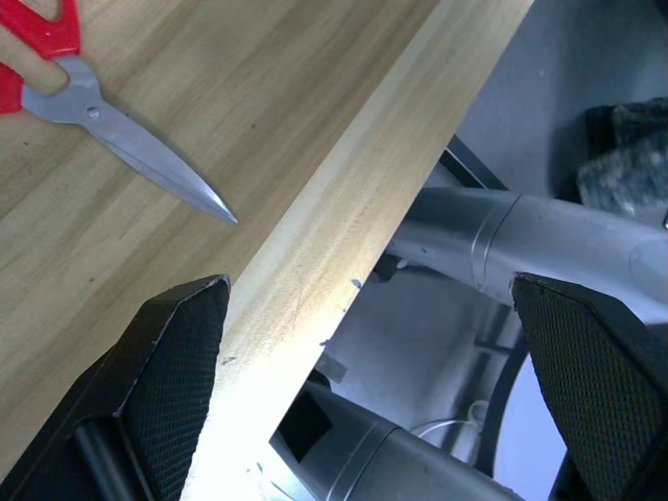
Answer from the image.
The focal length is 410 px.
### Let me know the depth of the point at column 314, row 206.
Close to 19.7 cm.

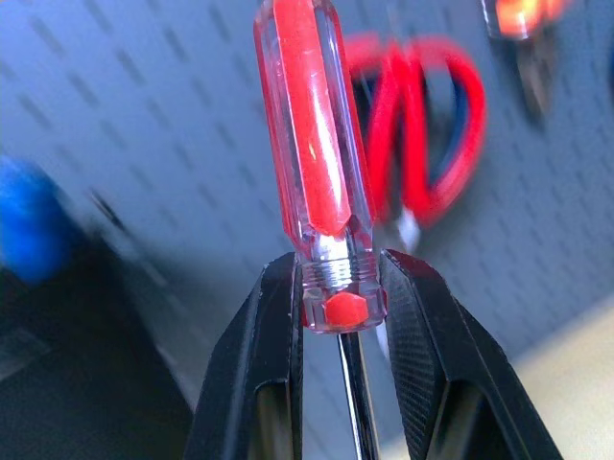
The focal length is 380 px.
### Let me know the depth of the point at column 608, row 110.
Close to 28.2 cm.

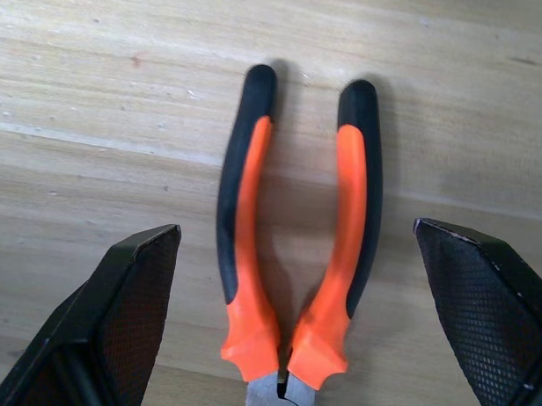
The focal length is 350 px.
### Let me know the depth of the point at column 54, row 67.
Close to 13.4 cm.

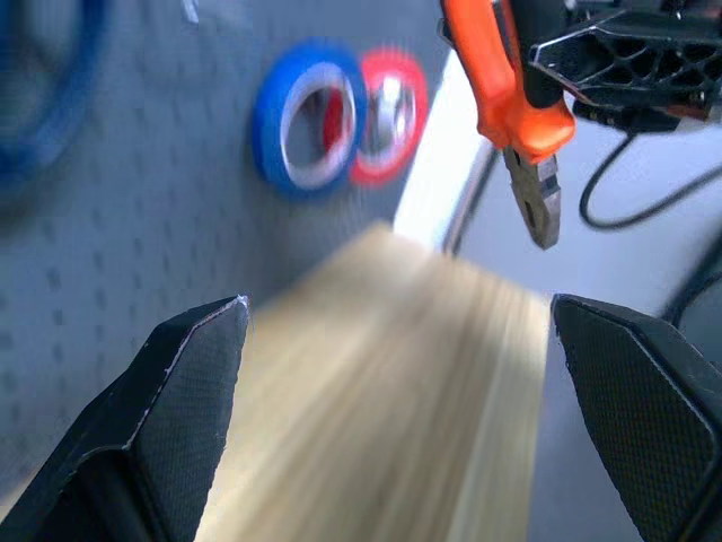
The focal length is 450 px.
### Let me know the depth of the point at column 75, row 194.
Close to 21.9 cm.

